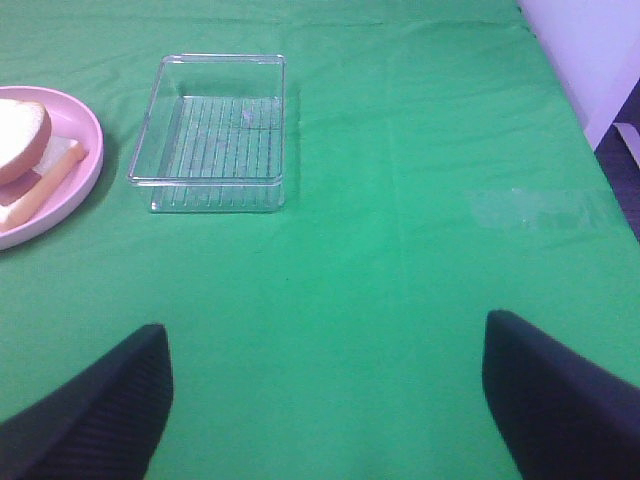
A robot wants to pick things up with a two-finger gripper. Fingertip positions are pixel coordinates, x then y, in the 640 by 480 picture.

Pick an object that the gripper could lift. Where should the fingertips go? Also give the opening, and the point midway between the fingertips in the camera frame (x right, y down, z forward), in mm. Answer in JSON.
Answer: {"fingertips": [[135, 108], [180, 135]], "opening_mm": 68, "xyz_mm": [-169, -104, 522]}

